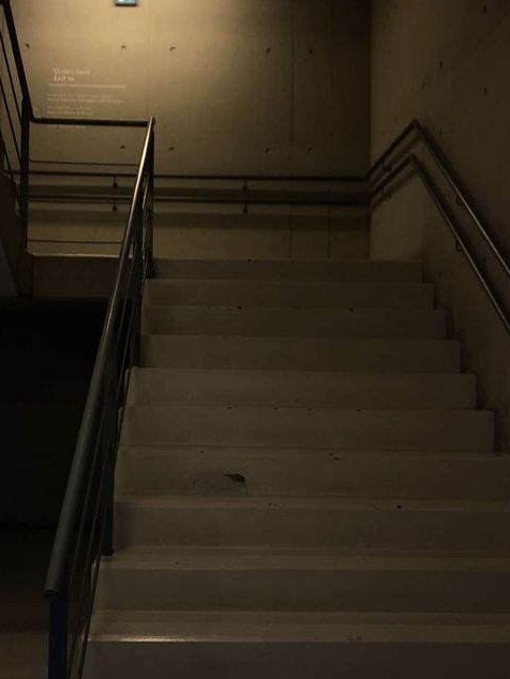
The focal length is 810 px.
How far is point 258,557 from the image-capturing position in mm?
2859

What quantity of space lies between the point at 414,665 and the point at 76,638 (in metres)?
1.07

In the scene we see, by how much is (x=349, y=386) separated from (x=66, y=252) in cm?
321

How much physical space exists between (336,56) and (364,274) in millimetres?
2642

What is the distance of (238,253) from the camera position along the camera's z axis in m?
6.21

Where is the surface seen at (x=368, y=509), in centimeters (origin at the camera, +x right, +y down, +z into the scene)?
(41, 62, 300)

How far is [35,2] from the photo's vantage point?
241 inches

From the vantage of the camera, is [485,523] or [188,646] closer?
[188,646]

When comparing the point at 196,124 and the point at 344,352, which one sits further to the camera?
the point at 196,124

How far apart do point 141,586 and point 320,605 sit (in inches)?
23.8

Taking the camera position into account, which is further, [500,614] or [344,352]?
[344,352]

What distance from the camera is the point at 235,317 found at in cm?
394

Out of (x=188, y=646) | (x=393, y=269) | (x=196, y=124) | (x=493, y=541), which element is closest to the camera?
(x=188, y=646)

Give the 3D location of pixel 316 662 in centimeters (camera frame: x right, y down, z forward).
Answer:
(19, 100, 253)

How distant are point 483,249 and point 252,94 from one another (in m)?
3.22

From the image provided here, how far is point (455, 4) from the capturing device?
164 inches

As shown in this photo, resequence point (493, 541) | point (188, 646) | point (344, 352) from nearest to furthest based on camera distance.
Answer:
point (188, 646)
point (493, 541)
point (344, 352)

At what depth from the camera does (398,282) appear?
14.1 feet

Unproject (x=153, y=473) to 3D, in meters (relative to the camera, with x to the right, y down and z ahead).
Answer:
(-0.40, 0.53, 3.16)

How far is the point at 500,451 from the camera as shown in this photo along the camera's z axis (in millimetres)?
3412

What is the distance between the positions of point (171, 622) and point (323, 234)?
4065 millimetres

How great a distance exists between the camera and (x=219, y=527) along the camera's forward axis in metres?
2.96

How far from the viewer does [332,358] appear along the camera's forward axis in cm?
379
